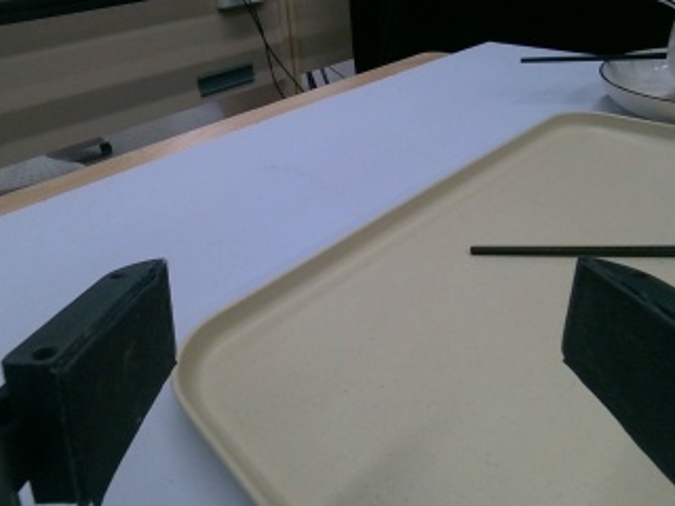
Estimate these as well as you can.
Straight-line distance, pixel (176, 313) to pixel (117, 302) in inches? 6.5 inches
Length of the straight line joining pixel (268, 445) and pixel (614, 477) in inches? 4.6 inches
Based on this photo, what's the distance between pixel (629, 123) and pixel (340, 279) in inches? 10.8 inches
